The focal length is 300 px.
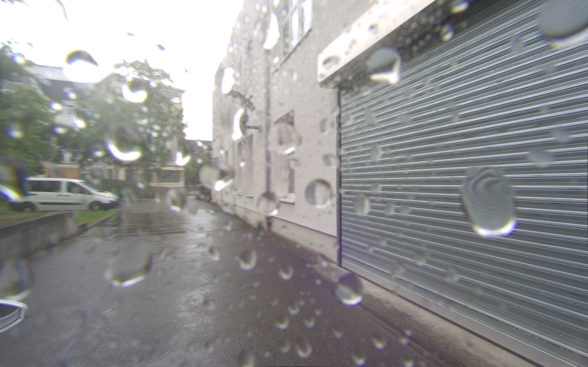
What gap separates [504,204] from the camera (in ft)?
9.00

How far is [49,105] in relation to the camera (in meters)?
7.98

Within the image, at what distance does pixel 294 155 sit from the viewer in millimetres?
8832

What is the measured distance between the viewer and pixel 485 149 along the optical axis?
2.90 meters

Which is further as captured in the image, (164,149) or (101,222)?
(164,149)

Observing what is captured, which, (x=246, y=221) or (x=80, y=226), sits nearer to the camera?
(x=80, y=226)

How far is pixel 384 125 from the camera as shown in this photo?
432 cm

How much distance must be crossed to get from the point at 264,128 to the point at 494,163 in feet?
25.0

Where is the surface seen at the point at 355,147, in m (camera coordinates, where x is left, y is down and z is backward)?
(-1.02, -0.67, -5.04)

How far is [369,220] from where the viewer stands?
464 centimetres

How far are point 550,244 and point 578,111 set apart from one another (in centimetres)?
100

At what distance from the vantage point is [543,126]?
244 centimetres

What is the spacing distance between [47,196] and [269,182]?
1355 cm

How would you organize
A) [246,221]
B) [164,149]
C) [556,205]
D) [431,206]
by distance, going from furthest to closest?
[164,149], [246,221], [431,206], [556,205]

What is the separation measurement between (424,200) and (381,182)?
883 millimetres

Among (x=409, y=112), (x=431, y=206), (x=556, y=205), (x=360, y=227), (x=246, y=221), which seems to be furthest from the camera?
(x=246, y=221)

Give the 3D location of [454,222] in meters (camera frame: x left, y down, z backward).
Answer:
(-1.74, 0.35, -3.28)

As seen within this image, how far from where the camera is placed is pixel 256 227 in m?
10.7

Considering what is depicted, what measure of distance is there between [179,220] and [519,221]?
42.1 ft

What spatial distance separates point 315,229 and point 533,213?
4.34m

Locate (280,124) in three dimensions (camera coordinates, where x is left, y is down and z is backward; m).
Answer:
(0.42, -1.91, -9.27)

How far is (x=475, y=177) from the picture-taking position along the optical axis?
2982 mm

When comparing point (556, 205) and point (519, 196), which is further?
point (519, 196)
